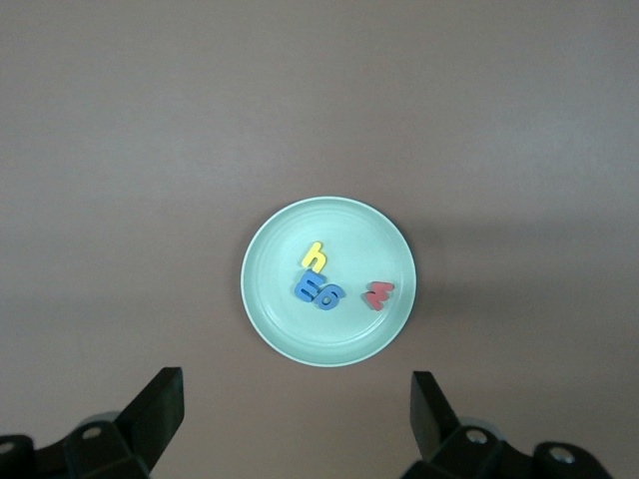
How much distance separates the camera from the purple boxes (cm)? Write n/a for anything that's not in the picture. n/a
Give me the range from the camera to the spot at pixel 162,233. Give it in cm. 46 centimetres.
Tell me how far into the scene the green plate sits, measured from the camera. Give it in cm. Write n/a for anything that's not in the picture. 47 centimetres.
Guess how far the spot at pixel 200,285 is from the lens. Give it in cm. 47 centimetres.
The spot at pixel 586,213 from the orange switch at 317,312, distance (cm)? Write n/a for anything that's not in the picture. n/a
